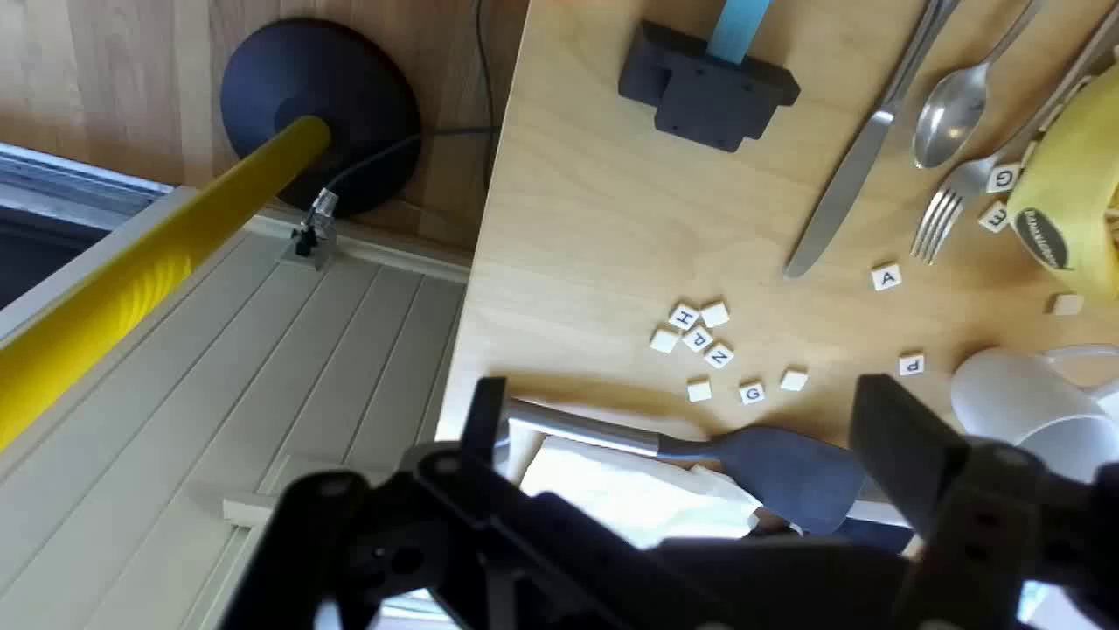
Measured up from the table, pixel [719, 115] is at 4.7 cm.
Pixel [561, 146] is 0.0 cm above the table.
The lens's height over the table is 43.0 cm.
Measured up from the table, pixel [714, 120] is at 4.6 cm.
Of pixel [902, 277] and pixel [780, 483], pixel [780, 483] is higher.
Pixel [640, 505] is 2.6 cm above the table.
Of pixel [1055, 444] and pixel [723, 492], pixel [723, 492] is lower.
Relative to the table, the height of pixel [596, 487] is 2.3 cm.
